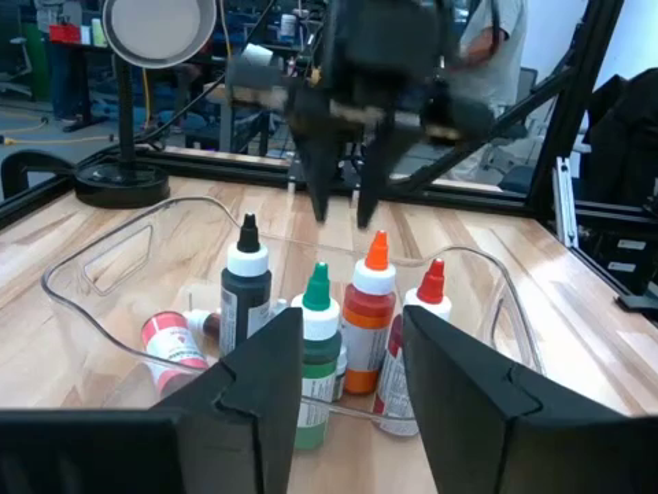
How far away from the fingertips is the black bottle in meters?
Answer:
0.197 meters, roughly.
